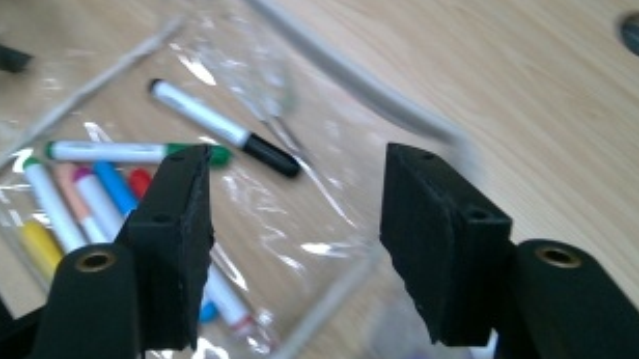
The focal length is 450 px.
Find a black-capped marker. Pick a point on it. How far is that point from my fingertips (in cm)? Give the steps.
Where the fingertips would meet: at (294, 173), depth ~ 11.2 cm
Black-capped marker: at (167, 92), depth ~ 34.3 cm
Ahead = object depth - fingertip depth = 34.3 - 11.2 = 23.1 cm
Right of the fingertips ~ -7.8 cm
Down from the fingertips ~ -4.8 cm
Total distance = sqrt(ahead**2 + right**2 + down**2) = sqrt(23.1**2 + (-7.8)**2 + (-4.8)**2) = 24.8 cm
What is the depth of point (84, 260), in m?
0.067
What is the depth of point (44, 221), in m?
0.321
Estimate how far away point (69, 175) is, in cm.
33.2
